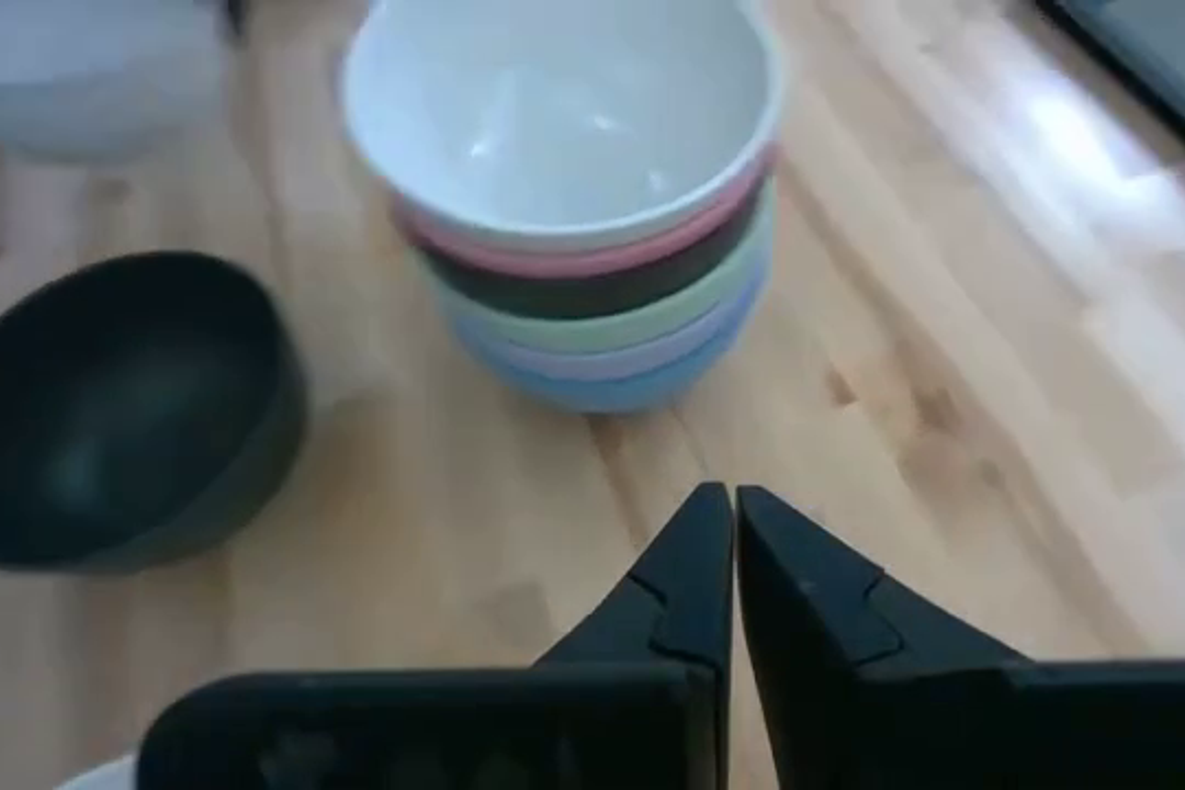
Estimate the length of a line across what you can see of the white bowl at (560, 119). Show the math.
Real size ~ 14.0 cm
Opposite edges: (347, 126), (775, 126)
Size in the image = 775 - 347 = 428 px
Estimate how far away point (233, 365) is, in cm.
35.1
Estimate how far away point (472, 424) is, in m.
0.361
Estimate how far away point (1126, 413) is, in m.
0.352
